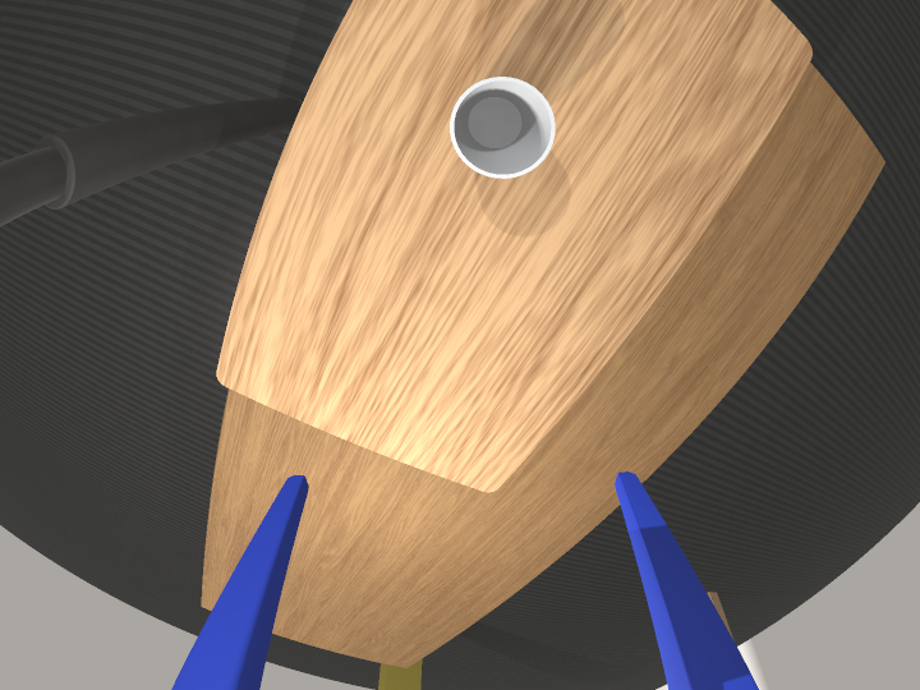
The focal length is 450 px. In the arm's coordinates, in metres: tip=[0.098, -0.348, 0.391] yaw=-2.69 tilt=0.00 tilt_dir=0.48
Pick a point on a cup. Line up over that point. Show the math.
Cup: pixel (502, 127)
Where the gripper would land: (460, 197)
Error right in the picture: about 0.037 m
Error up in the picture: about 0.065 m
Picture right, in the arm's axes = (cos(yaw), sin(yaw)) = (cos(-2.69), sin(-2.69)) = (-0.900, -0.436)
Picture up, in the arm's axes = (-sin(yaw), cos(yaw)) = (0.436, -0.900)
Move = error right * picture right + error up * picture up = 0.037 * (-0.900, -0.436) + 0.065 * (0.436, -0.900) = (-0.005, -0.075) m
New position = tip + move = (0.098, -0.348) + (-0.005, -0.075) = (0.093, -0.423) m
Distance to move = sqrt((-0.005)^2 + (-0.075)^2) = 0.075 m
Lined up before moving (within 0.02 m)? 0.075 >= 0.02, so no
